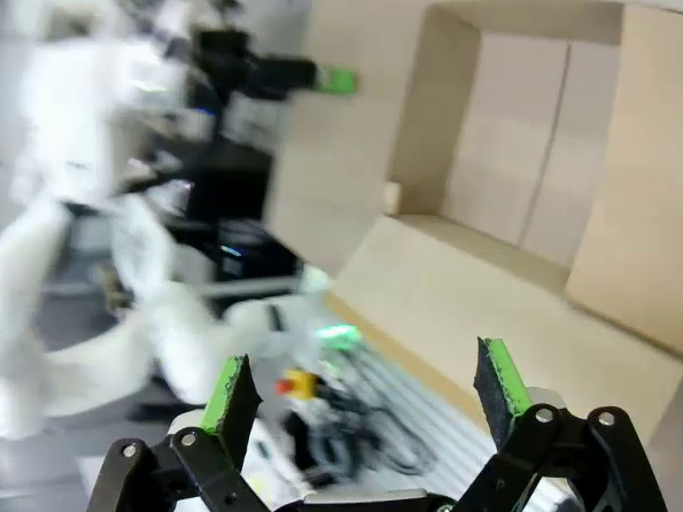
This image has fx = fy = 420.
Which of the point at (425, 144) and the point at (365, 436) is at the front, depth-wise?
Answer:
The point at (425, 144)
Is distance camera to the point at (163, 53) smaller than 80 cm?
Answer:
Yes
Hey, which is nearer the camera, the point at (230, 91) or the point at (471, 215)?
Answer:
The point at (230, 91)
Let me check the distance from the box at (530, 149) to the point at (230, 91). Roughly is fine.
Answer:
33 cm
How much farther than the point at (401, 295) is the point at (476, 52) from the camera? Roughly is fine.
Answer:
6 cm
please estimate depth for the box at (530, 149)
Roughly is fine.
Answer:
42 cm
